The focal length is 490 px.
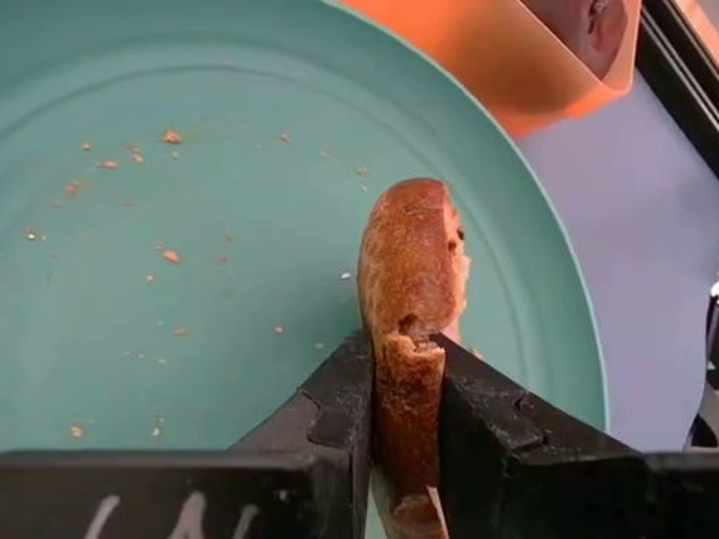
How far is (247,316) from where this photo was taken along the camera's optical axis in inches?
6.42

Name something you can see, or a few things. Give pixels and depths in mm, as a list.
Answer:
- green plate (165, 225): 160 mm

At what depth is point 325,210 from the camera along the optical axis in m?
0.183

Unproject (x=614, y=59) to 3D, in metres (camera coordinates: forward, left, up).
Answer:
(0.215, -0.113, 0.093)

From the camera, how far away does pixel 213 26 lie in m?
0.163

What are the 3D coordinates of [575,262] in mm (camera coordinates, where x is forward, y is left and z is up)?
(205, -91, 3)

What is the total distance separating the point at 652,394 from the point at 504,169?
0.174m

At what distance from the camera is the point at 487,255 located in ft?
0.694

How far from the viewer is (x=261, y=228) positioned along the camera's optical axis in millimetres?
172

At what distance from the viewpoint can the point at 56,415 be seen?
0.134m

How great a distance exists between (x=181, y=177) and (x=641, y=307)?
0.896 ft

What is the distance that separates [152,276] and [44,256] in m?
0.031

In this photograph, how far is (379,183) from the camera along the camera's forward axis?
7.67 inches

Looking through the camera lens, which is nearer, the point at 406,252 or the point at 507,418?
the point at 507,418

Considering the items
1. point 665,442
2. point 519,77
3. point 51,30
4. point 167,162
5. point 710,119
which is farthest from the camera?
point 710,119

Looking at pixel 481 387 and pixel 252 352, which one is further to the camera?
pixel 252 352

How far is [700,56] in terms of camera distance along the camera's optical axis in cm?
38.0

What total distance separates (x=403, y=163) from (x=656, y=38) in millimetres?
286
